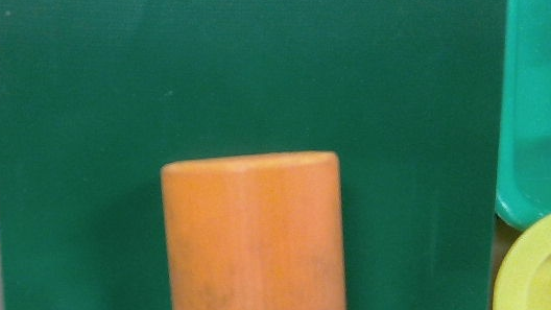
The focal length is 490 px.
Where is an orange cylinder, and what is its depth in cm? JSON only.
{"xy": [255, 277], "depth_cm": 11.8}
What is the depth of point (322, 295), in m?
0.123
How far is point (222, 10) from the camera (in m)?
0.138
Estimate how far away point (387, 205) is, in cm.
14.7
